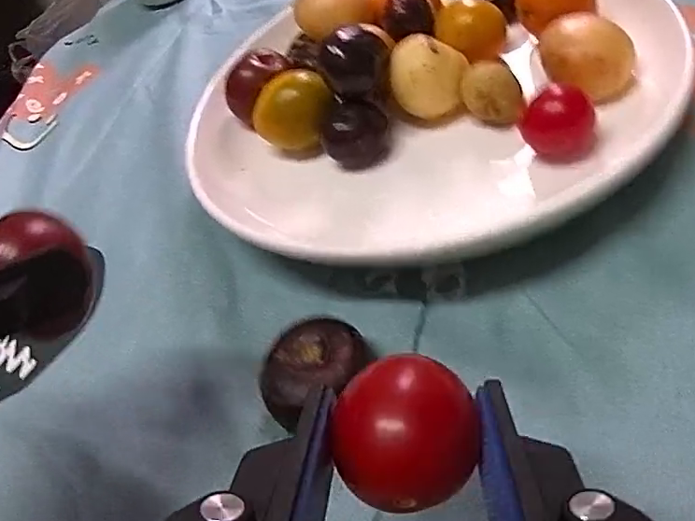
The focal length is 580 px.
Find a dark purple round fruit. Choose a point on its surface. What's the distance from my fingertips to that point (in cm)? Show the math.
Where the fingertips would meet: pixel (414, 413), depth ≈ 12.9 cm
Dark purple round fruit: pixel (315, 354), depth ≈ 19.5 cm
Forward = object depth - fingertip depth = 19.5 - 12.9 = 6.6 cm
Right of the fingertips ≈ -3.4 cm
Down from the fingertips ≈ -0.2 cm
Distance = sqrt(forward^2 + right^2 + down^2) = sqrt(6.6^2 + (-3.4)^2 + (-0.2)^2) = 7.4 cm
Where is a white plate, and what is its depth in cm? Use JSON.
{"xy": [460, 190], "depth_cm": 24.3}
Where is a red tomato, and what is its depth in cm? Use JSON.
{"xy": [404, 429], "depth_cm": 10.1}
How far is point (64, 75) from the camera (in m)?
0.506
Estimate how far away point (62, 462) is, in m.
0.211
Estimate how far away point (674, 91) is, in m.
0.208
